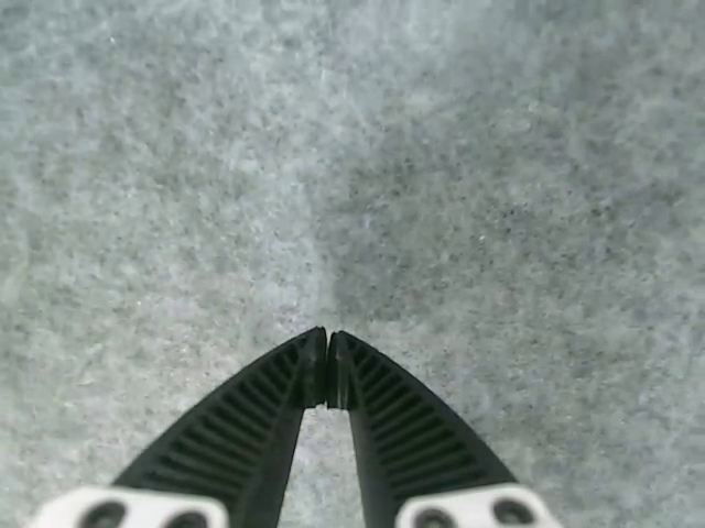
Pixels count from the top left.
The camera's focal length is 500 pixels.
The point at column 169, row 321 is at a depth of 13.1 centimeters.
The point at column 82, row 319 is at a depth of 13.1 centimeters.
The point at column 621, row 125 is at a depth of 11.5 centimeters.
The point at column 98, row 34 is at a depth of 11.1 centimeters.
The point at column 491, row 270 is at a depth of 12.6 centimeters.
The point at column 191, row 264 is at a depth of 12.7 centimeters.
